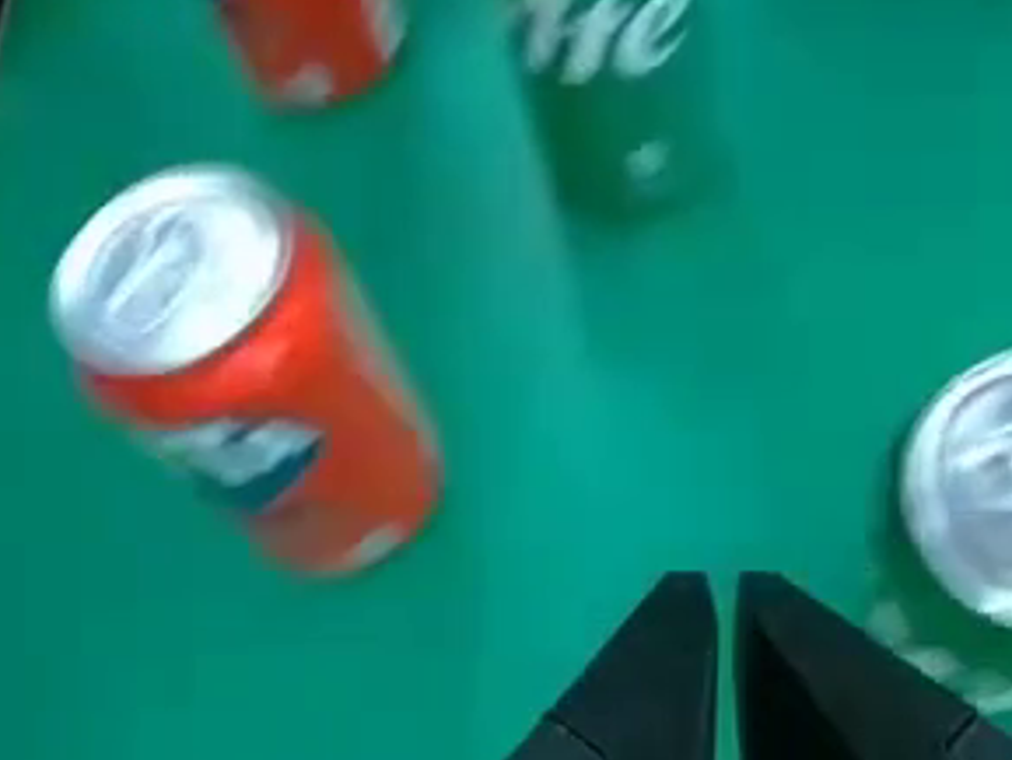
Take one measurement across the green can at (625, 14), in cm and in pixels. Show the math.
Actual size ≈ 5.4 cm
Endpoints: (508, 18), (701, 13)
Size in pixels = √((701 − 508)² + (18 − 13)²) = 193 px
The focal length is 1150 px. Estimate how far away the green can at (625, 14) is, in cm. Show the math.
Distance from the camera = focal length × actual size / size in pixels = 1150 × 5.4 / 193 = 32.2 cm
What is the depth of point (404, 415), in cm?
31.7
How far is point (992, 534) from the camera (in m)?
0.204
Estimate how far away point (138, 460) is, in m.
0.376
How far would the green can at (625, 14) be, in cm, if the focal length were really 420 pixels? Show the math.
Distance from the camera = focal length × actual size / size in pixels = 420 × 5.4 / 193 = 11.8 cm
